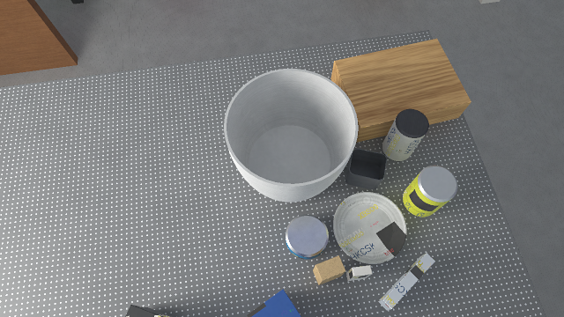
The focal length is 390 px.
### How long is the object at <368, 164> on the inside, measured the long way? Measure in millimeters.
70 mm

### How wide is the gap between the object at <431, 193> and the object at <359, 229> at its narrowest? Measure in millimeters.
17 mm

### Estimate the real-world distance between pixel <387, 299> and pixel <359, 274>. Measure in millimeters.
75 mm

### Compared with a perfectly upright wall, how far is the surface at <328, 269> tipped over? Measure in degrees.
90°

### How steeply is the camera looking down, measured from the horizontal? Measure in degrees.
66°

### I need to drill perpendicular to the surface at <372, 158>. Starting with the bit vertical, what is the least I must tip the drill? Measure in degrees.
90°

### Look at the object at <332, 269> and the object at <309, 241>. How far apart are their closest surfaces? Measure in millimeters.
21 mm

